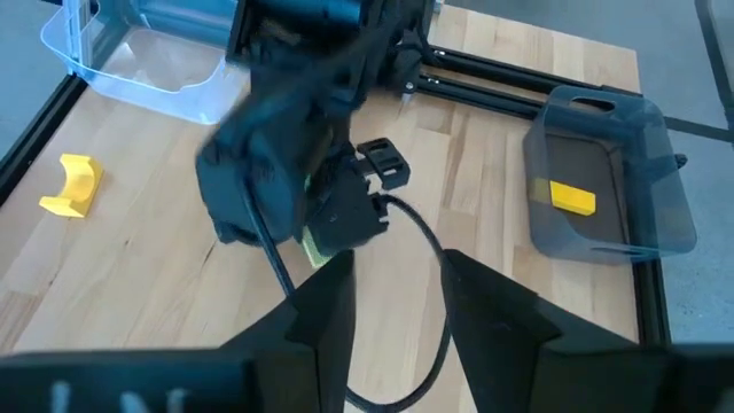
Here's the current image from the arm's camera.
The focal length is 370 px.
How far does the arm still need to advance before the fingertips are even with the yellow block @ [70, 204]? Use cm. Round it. Close to 26cm.
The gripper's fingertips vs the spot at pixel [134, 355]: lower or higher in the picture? The gripper's fingertips are higher in the picture.
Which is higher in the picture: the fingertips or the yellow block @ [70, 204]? In the picture, the yellow block @ [70, 204] appears higher than the fingertips.
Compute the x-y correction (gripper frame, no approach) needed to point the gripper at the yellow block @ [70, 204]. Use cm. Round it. You'd move 32cm left and 8cm down.
